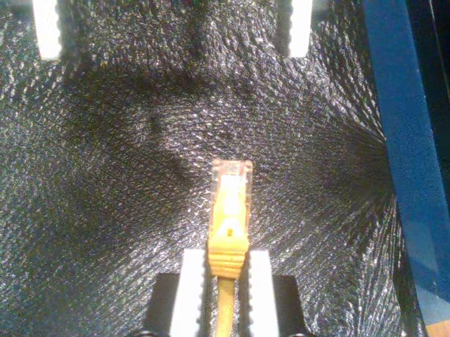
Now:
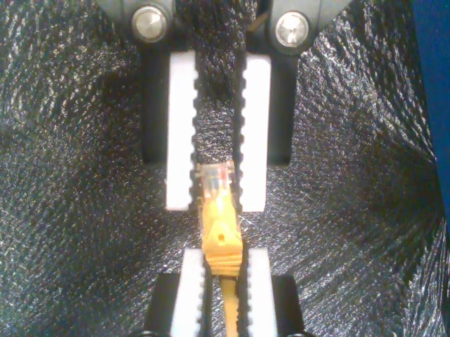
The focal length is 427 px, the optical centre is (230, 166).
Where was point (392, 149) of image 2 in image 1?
[344, 130]
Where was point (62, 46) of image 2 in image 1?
[21, 34]
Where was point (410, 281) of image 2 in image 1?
[363, 254]
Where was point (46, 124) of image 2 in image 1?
[7, 111]
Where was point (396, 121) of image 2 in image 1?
[347, 104]
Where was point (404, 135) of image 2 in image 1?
[355, 117]
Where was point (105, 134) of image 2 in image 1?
[67, 120]
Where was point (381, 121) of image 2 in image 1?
[333, 104]
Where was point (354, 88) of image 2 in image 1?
[307, 73]
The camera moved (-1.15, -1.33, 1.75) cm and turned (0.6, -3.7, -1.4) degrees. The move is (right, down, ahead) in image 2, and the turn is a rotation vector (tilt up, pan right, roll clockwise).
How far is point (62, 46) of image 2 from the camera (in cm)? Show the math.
Match in image 1: (21, 34)
Lens distortion: small
Corrected for the turn = (21, 34) rotated by (-0.6, 3.7, 1.4) degrees = (58, 38)
Parallax in y = 38 − 46 = -8 px, too small to triangulate
Depth by eye ≈ 42.2 cm
